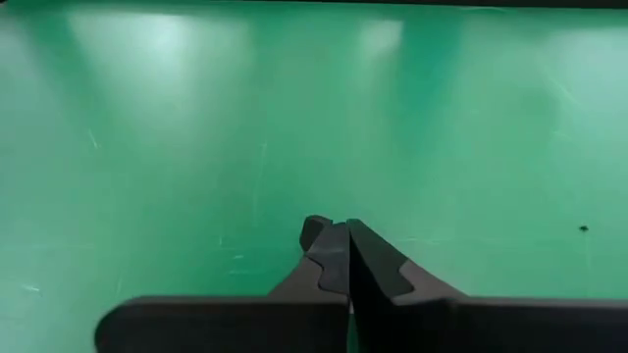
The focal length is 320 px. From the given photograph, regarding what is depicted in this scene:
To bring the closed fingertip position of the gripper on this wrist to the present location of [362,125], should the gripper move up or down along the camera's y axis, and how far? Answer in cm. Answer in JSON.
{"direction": "up", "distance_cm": 4.6}

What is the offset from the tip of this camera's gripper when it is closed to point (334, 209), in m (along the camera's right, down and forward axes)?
(-0.004, -0.006, 0.023)

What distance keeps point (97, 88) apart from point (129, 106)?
0.03m

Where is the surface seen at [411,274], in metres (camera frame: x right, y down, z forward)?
(0.020, 0.020, 0.066)

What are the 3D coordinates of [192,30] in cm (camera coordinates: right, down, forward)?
(-8.5, -10.1, 21.6)

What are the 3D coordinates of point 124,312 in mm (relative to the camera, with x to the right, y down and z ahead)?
(-21, 14, 34)

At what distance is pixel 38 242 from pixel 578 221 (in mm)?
216

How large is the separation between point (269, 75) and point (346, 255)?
140 mm

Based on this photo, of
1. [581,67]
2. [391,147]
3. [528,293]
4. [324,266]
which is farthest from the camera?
[581,67]

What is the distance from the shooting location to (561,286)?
11.2 centimetres

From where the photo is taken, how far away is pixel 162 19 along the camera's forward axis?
22.5cm

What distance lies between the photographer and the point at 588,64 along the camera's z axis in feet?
0.63

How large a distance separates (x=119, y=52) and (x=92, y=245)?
138 millimetres

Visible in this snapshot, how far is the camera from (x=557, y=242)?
12.3 centimetres

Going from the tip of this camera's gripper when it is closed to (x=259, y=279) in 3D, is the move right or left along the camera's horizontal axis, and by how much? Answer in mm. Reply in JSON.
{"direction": "left", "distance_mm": 31}

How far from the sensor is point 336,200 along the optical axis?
13.5cm

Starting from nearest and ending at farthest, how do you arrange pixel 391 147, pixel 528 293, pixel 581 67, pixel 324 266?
pixel 324 266
pixel 528 293
pixel 391 147
pixel 581 67

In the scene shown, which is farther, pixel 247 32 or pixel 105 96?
pixel 247 32

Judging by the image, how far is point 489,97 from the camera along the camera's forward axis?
0.571 ft

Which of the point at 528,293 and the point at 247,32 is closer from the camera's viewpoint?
the point at 528,293

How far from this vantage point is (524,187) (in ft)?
0.45

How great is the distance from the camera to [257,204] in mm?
133

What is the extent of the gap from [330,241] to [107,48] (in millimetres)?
209

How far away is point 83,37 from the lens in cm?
21.1

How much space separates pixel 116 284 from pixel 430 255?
0.379 feet

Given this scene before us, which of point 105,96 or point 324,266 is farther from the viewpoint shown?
point 105,96

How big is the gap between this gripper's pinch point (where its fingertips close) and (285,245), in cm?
2.7
